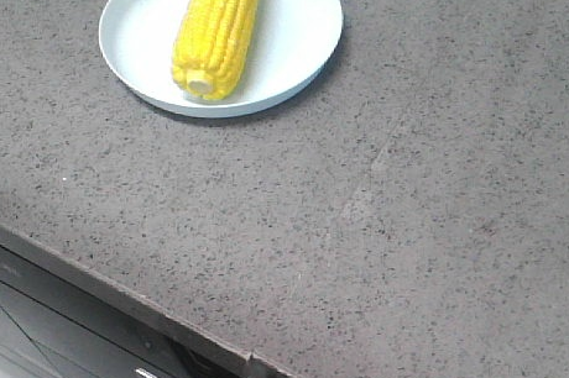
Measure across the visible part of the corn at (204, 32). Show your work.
Physical size ≈ 5.0 cm
Edges: (179, 27), (249, 43)
Size in pixels = √((249 - 179)² + (43 - 27)²) = 72 px
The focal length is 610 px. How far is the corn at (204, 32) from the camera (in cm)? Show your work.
Distance from the camera = focal length · physical size / size in pixels = 610 · 5.0 / 72 = 42.4 cm
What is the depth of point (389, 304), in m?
0.357
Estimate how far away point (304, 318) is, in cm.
35.5
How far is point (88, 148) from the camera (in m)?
0.432
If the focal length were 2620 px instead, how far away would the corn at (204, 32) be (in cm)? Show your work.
Distance from the camera = focal length · physical size / size in pixels = 2620 · 5.0 / 72 = 181.9 cm
